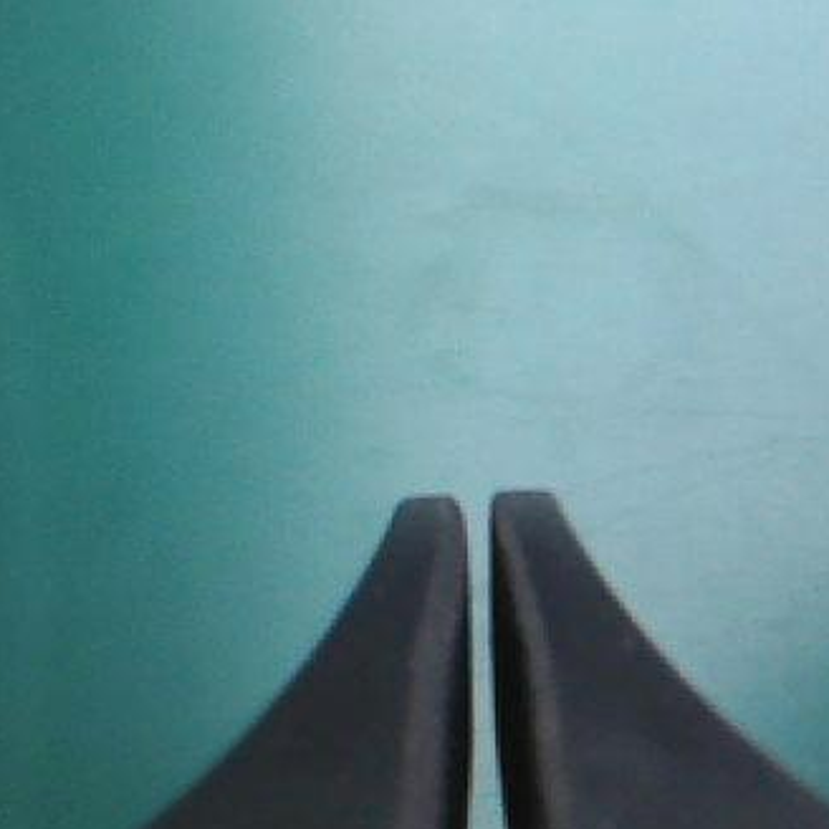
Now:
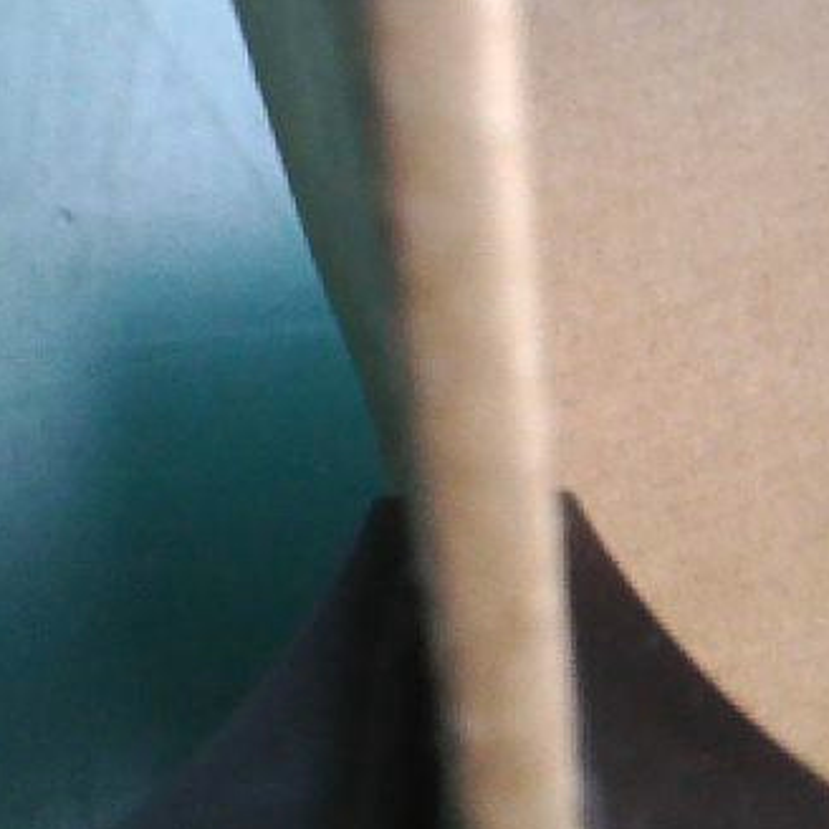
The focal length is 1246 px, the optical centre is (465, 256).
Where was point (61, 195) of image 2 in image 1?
[729, 368]
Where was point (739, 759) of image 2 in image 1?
on the gripper
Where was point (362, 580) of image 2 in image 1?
on the gripper
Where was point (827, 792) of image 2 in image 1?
on the gripper
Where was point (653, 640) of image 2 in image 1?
on the gripper
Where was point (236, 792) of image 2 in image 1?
on the gripper
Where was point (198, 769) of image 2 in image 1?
on the gripper
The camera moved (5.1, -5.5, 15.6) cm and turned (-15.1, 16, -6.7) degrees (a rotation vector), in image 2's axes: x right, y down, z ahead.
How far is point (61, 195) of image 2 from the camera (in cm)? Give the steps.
Same point in image 1: (729, 368)
Lens distortion: small
With the camera's turn undone = (729, 368) rotated by (15.1, -16, 6.7) degrees = (381, 46)
Shift in x = 381 − 61 = 320 px
Pixels from centre = 381 − 465 = -84 px
Depth = (focal length × move right − pixels from centre × move ahead) / shift = (1246 × 5.1 − (-84) × 15.6) / 320 = (6354.6 − (-1310.4)) / 320 = 7665 / 320 = 24.0 cm
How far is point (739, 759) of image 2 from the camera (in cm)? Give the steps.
Same point in image 1: it moves with the camera, so can't triangulate
Estimated depth ≈ 7.3 cm
